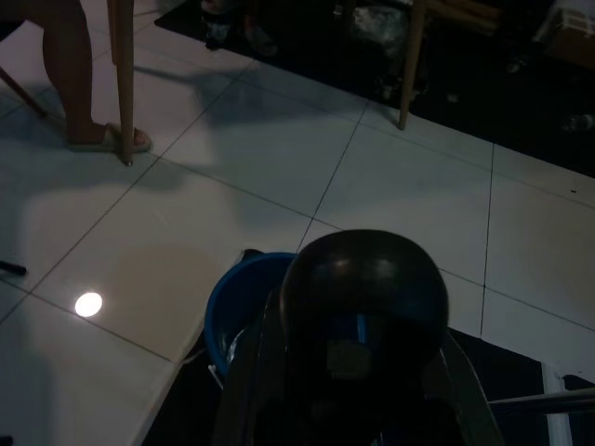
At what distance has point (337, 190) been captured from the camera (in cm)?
120.6

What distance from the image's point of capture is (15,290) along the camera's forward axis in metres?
0.878

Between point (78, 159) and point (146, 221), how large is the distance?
33.0 cm

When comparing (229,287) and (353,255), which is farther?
(229,287)

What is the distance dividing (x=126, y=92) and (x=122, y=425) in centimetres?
81.0

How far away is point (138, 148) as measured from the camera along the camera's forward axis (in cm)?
117.0

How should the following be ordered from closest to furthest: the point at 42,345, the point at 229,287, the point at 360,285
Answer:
1. the point at 360,285
2. the point at 229,287
3. the point at 42,345

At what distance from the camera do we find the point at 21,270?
0.896 meters

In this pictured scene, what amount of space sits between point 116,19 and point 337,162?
2.439ft

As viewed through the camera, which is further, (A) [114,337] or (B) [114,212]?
(B) [114,212]

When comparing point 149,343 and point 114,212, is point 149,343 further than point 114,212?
No

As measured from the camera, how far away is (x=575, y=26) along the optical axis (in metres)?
1.613

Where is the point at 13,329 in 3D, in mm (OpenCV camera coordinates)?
(-642, 237, 829)

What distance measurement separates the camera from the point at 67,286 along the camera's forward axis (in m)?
0.898

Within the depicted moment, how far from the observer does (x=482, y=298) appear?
1030 millimetres

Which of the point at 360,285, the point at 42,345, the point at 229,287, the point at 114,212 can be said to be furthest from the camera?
the point at 114,212

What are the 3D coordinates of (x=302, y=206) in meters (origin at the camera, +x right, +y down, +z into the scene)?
(0.001, -0.048, 1.145)

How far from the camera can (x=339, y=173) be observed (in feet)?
4.116

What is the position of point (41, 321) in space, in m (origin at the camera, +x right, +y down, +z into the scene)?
(-0.592, 0.225, 0.845)

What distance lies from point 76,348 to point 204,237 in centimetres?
39.0

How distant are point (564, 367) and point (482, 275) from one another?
0.291 m

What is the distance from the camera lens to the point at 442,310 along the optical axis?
0.222ft

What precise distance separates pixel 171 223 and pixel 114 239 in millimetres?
149
